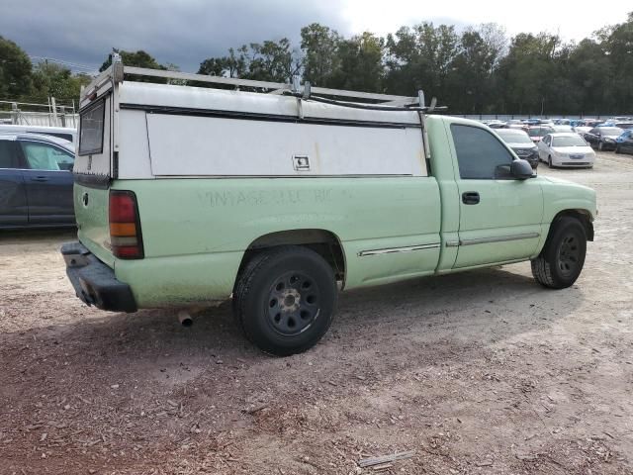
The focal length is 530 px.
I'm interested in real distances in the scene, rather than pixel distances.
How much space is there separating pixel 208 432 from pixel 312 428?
0.60 m

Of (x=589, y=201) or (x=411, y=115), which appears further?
(x=589, y=201)

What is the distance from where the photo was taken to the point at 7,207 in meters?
7.94

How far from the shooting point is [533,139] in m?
27.5

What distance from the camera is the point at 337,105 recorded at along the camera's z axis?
412 cm

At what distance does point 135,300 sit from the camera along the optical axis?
3412 mm

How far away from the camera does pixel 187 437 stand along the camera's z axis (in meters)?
2.97

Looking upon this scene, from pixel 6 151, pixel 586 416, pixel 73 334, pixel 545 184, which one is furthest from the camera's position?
pixel 6 151

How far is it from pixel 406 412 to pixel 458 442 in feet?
1.30

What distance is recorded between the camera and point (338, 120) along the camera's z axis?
13.5 ft

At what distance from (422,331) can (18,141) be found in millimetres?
7062

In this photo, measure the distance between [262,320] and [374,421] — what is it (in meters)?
1.10

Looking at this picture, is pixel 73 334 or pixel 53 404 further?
pixel 73 334

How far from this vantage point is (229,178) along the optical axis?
11.8 ft

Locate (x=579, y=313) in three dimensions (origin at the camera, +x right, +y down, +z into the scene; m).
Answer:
(2.55, 0.73, 5.10)

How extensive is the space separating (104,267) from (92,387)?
0.82m

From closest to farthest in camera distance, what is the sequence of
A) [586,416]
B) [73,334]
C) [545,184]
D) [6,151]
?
[586,416] → [73,334] → [545,184] → [6,151]

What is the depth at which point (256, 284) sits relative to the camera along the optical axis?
372 centimetres

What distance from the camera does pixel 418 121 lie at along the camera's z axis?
457cm

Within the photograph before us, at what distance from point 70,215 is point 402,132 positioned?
6.11 m

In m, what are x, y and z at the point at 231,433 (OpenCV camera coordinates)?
(-0.49, 1.13, 3.02)

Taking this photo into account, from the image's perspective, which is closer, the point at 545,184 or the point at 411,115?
the point at 411,115

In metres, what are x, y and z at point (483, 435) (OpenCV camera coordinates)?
(0.96, 1.14, 3.02)
